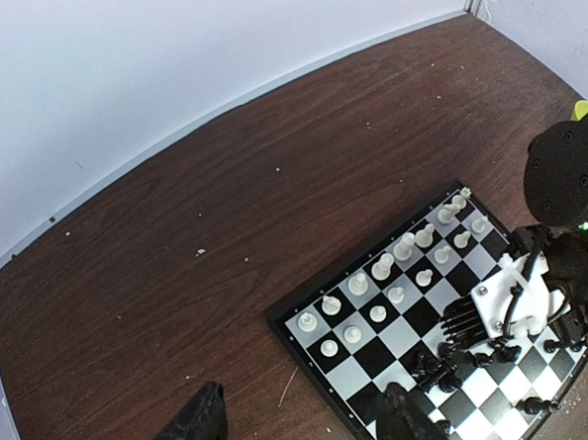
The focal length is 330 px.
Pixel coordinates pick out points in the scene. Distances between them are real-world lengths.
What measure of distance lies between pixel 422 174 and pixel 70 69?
0.452 meters

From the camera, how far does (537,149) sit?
148 mm

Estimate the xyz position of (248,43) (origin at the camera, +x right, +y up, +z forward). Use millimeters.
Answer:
(-66, 256, 435)

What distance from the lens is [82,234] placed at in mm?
396

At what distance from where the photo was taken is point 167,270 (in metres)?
0.365

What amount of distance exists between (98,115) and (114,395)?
34.6 cm

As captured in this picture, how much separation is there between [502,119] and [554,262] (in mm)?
345

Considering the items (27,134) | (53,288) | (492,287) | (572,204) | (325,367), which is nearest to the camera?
(572,204)

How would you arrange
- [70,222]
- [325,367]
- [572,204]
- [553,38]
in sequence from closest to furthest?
[572,204] < [325,367] < [70,222] < [553,38]

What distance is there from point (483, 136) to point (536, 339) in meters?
0.291

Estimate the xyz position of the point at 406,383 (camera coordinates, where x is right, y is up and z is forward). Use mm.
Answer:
(106, -155, 279)

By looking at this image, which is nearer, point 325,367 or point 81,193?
point 325,367

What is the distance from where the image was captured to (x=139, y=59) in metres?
0.357

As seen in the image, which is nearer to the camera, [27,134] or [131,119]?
[27,134]

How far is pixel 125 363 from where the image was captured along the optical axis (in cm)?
31.7

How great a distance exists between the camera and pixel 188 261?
36.8 cm

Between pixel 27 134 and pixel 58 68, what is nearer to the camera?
pixel 58 68

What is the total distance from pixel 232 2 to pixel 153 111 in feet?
0.605

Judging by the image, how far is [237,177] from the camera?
1.366 feet

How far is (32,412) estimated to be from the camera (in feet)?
0.935

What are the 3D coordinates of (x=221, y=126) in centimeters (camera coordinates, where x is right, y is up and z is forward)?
(-10.5, 13.5, 46.0)

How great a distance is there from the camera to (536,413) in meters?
0.238

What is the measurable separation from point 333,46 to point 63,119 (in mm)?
441
